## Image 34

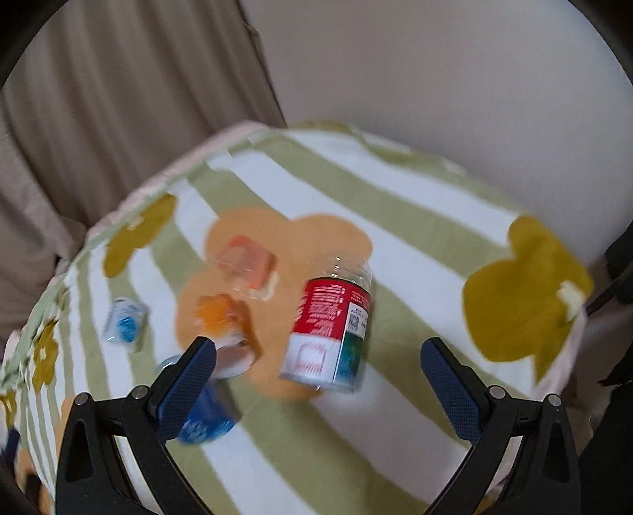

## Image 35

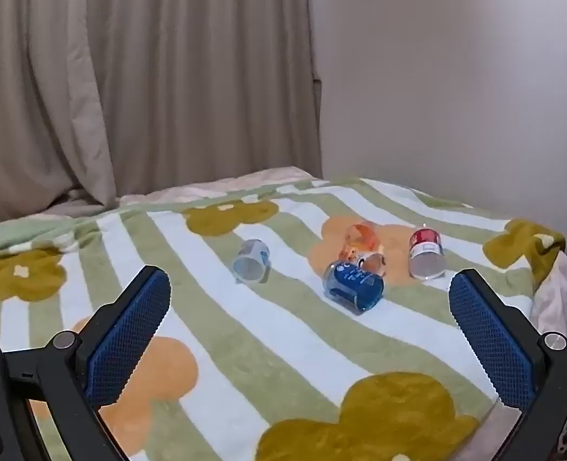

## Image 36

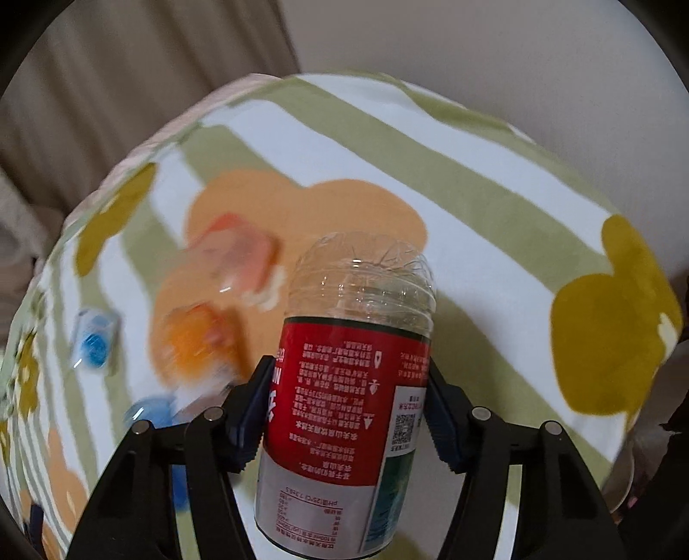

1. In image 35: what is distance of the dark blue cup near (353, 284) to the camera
50.2 cm
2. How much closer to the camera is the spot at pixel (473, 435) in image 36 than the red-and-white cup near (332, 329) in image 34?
11.9 cm
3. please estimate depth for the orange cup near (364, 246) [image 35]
61.7 cm
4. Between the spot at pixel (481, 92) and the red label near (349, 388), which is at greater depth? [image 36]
the spot at pixel (481, 92)
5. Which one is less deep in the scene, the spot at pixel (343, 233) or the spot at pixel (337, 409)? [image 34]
the spot at pixel (337, 409)
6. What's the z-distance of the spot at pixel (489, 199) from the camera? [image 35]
86.7 cm
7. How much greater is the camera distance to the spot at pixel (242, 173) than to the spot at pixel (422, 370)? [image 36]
16.7 cm
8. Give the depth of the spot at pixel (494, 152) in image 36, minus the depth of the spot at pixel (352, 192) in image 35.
-64.4 cm
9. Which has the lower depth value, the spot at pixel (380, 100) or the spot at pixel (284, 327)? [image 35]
the spot at pixel (284, 327)
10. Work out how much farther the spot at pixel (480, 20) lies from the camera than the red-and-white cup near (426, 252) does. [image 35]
15.5 cm
